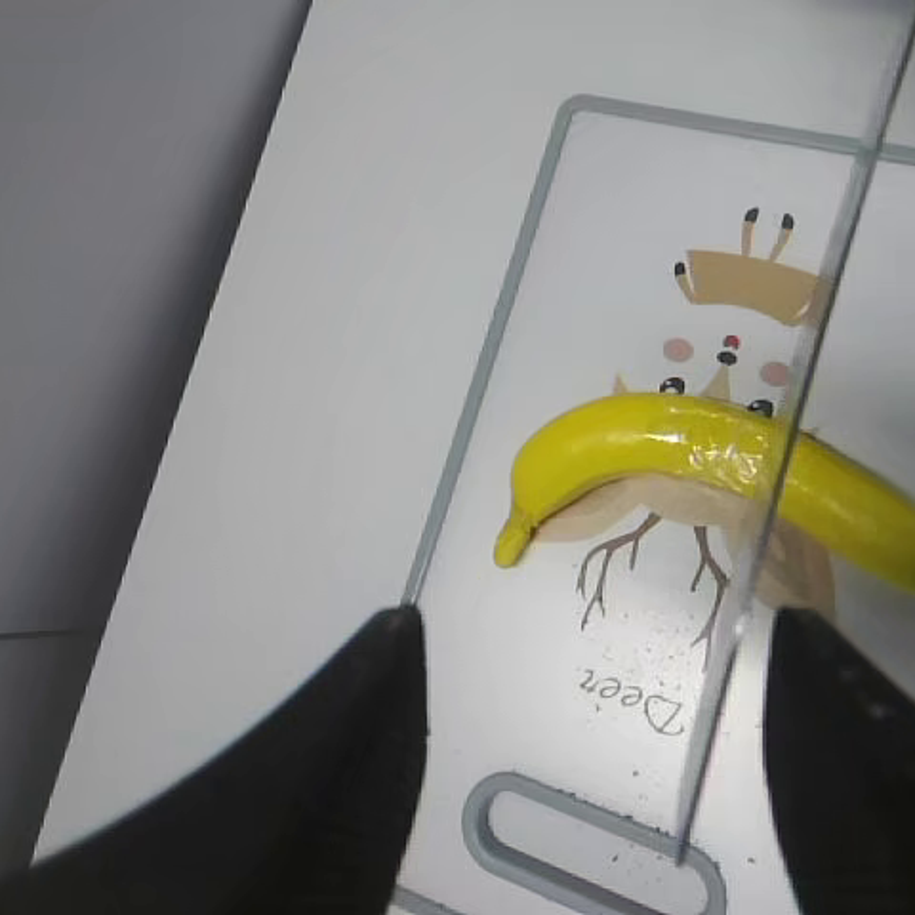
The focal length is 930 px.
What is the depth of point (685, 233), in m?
0.403
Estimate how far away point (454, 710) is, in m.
0.403
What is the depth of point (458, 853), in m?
0.396
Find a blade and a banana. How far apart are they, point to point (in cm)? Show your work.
Blade: at (721, 637), depth ≈ 37.8 cm
Banana: at (700, 439), depth ≈ 35.7 cm
Gap across the image ≈ 8.1 cm
Depth gap = 37.8 - 35.7 = 2.1 cm
Straight-line distance = √(gap across the image² + depth gap²) = √(8.1² + 2.1²) = 8.4 cm
